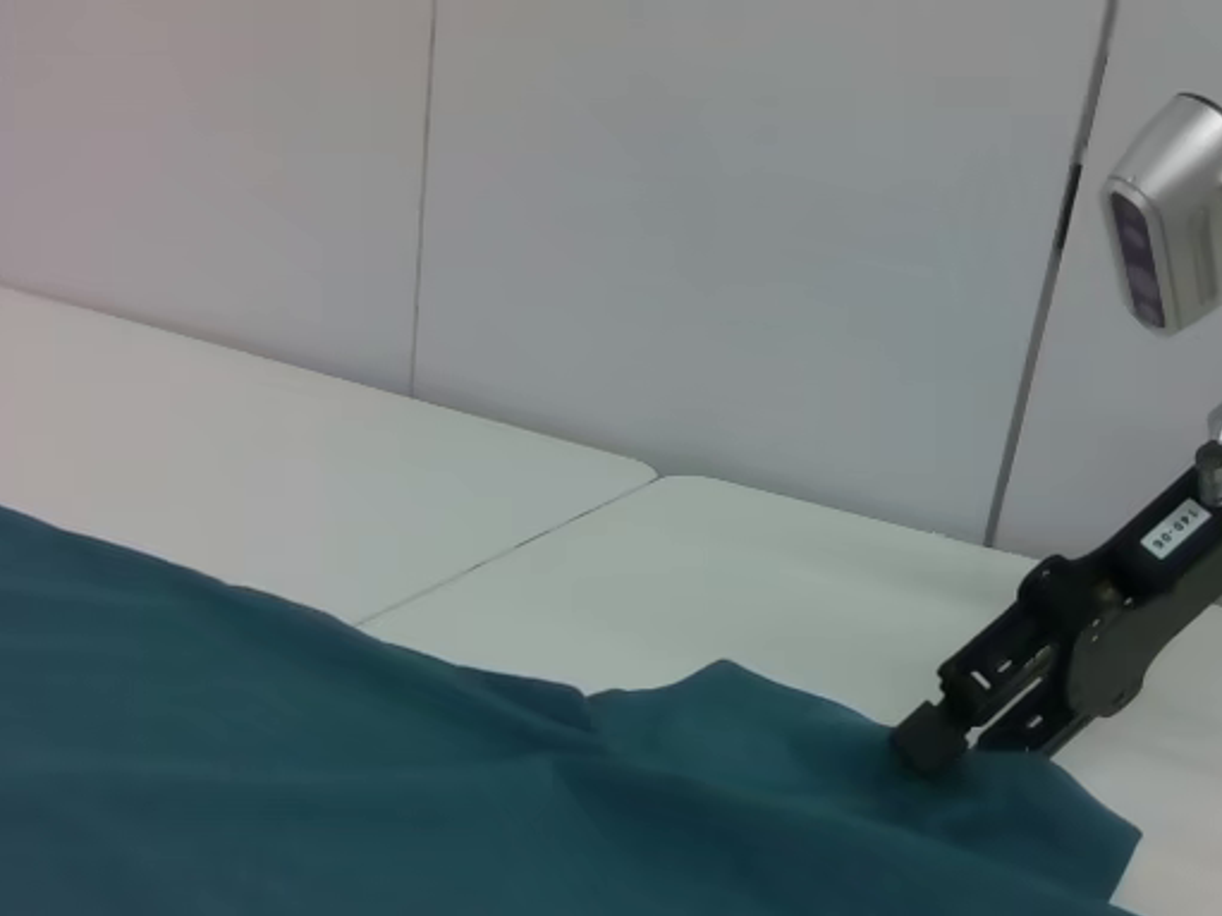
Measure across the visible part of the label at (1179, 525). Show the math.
True size ≈ 2.2 cm
Opposite edges: (1152, 551), (1199, 507)
Apparent size = √((1199 − 1152)² + (551 − 507)²) = 64 px
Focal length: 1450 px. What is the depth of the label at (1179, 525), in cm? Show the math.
Distance from the camera = focal length × true size ÷ apparent size = 1450 × 2.2 ÷ 64 = 49.8 cm
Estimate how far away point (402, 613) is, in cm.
62.6
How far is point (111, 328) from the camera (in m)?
1.015
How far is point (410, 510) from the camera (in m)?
0.749
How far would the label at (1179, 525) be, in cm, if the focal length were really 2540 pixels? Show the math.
Distance from the camera = focal length × true size ÷ apparent size = 2540 × 2.2 ÷ 64 = 87.3 cm
